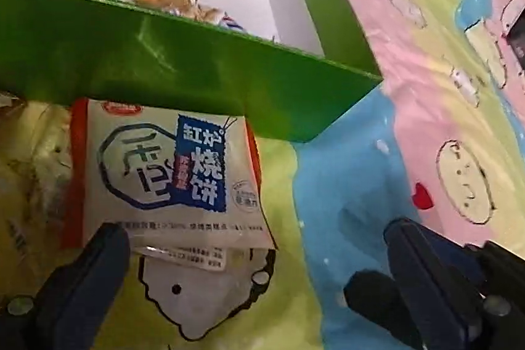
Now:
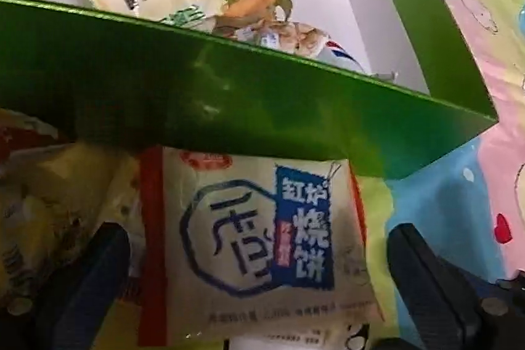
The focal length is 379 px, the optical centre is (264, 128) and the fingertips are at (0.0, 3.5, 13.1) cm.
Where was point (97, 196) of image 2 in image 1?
[36, 140]
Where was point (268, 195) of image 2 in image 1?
[169, 135]
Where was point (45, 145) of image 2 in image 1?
[2, 104]
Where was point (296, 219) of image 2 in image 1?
[194, 155]
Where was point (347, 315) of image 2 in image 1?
[238, 235]
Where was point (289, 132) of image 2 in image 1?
[195, 92]
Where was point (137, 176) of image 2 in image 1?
[68, 122]
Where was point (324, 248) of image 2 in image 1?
[217, 179]
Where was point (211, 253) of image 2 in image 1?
[121, 175]
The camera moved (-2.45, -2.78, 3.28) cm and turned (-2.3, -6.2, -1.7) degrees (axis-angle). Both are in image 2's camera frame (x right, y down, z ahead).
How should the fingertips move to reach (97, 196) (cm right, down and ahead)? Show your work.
Same point in image 1: (36, 140)
Lens distortion: noticeable, but triangulation still works here
With the camera's turn undone = (36, 140) rotated by (2.3, 6.2, 1.7) degrees = (89, 119)
Shift in y = 119 - 196 = -77 px
Pixels from centre = 119 - 128 = -9 px
Depth = (focal length * move down - pixels from centre * move ahead) / shift = (379 * (-2.78) - (-9) * 3.28) / (-77) = (-1053.62 - (-29.52)) / (-77) = -1024.1 / (-77) = 13.3 cm
Right of the camera ≈ -6.3 cm
Down from the camera ≈ 2.6 cm
From the fingertips = (right, down, depth) - fingertips = (-6.3, 2.6, 13.3) - (0.0, 3.5, 13.1) = (-6.3, -0.9, 0.2) cm
Between the fingers? no
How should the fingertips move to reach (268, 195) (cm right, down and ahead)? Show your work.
Same point in image 1: (169, 135)
Lens distortion: small
With the camera's turn undone = (169, 135) rotated by (2.3, 6.2, 1.7) degrees = (212, 118)
Shift in y = 118 - 195 = -77 px
Pixels from centre = 118 - 128 = -10 px
Depth = (focal length * move down - pixels from centre * move ahead) / shift = (379 * (-2.78) - (-10) * 3.28) / (-77) = (-1053.62 - (-32.8)) / (-77) = -1020.82 / (-77) = 13.3 cm
Right of the camera = (x - centre x) * depth / focal length = (268 - 264) * 13.3 / 379 = 0.1 cm
Down from the camera = (y - centre y) * depth / focal length = (195 - 128) * 13.3 / 379 = 2.4 cm
From the fingertips = (right, down, depth) - fingertips = (0.1, 2.4, 13.3) - (0.0, 3.5, 13.1) = (0.1, -1.1, 0.2) cm
Between the fingers? maybe
